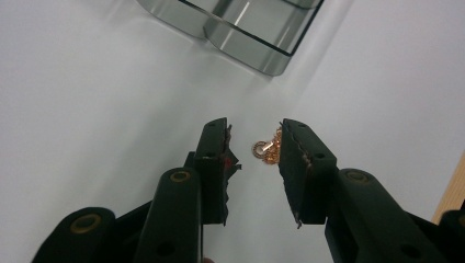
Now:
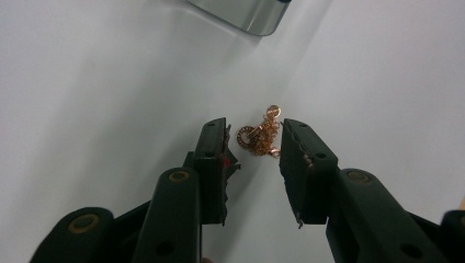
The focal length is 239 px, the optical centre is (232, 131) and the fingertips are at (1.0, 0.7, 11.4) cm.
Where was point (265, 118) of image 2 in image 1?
[275, 136]
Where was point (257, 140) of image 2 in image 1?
[269, 152]
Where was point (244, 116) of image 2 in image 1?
[258, 134]
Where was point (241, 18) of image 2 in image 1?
[258, 63]
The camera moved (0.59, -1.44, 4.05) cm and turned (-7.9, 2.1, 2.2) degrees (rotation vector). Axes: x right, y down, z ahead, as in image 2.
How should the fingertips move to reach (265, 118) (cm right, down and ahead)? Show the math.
In image 1: (275, 136)
Lens distortion: small
With the camera's turn undone = (275, 136) rotated by (7.9, -2.1, -2.2) degrees = (266, 101)
Disparity in y = 101 - 118 = -17 px
Pixels from centre = 101 - 131 = -30 px
Depth = (focal length · move down - pixels from centre · move ahead) / disparity = (239 · (-1.44) - (-30) · 4.05) / (-17) = (-344.16 - (-121.5)) / (-17) = -222.66 / (-17) = 13.1 cm
Right of the camera = (x - centre x) · depth / focal length = (265 - 232) · 13.1 / 239 = 1.8 cm
Down from the camera = (y - centre y) · depth / focal length = (118 - 131) · 13.1 / 239 = -0.7 cm
From the fingertips = (right, down, depth) - fingertips = (1.8, -0.7, 13.1) - (1.0, 0.7, 11.4) = (0.8, -1.4, 1.7) cm
Between the fingers? no
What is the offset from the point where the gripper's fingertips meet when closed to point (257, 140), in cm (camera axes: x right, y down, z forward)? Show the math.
In image 1: (269, 152)
Lens distortion: small
With the camera's turn undone = (269, 152) rotated by (7.9, -2.1, -2.2) degrees = (260, 118)
Disparity in y = 118 - 140 = -22 px
Pixels from centre = 118 - 131 = -13 px
Depth = (focal length · move down - pixels from centre · move ahead) / disparity = (239 · (-1.44) - (-13) · 4.05) / (-22) = (-344.16 - (-52.65)) / (-22) = -291.51 / (-22) = 13.3 cm
Right of the camera = (x - centre x) · depth / focal length = (257 - 232) · 13.3 / 239 = 1.4 cm
Down from the camera = (y - centre y) · depth / focal length = (140 - 131) · 13.3 / 239 = 0.5 cm
From the fingertips = (right, down, depth) - fingertips = (1.4, 0.5, 13.3) - (1.0, 0.7, 11.4) = (0.4, -0.2, 1.9) cm
Between the fingers? no
